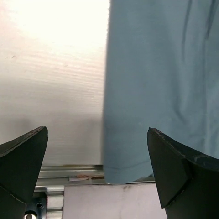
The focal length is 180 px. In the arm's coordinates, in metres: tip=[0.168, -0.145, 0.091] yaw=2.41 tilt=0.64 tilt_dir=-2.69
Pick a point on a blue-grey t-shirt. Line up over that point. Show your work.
Blue-grey t-shirt: at (165, 82)
Going straight down, the gripper lands at: (81, 106)
Offset right in the image ~ 0.113 m
Offset up in the image ~ 0.026 m
Image right, in the arm's axes = (cos(yaw), sin(yaw)) = (cos(2.41), sin(2.41)) = (-0.744, 0.668)
Image up, in the arm's axes = (-sin(yaw), cos(yaw)) = (-0.668, -0.744)
Move = offset right * image right + offset up * image up = 0.113 * (-0.744, 0.668) + 0.026 * (-0.668, -0.744) = (-0.101, 0.056) m
New position = tip + move = (0.168, -0.145) + (-0.101, 0.056) = (0.067, -0.089) m
Length of the move = sqrt((-0.101)**2 + 0.056**2) = 0.115 m
Already lined up (within 0.02 m)? 0.115 >= 0.02, so no
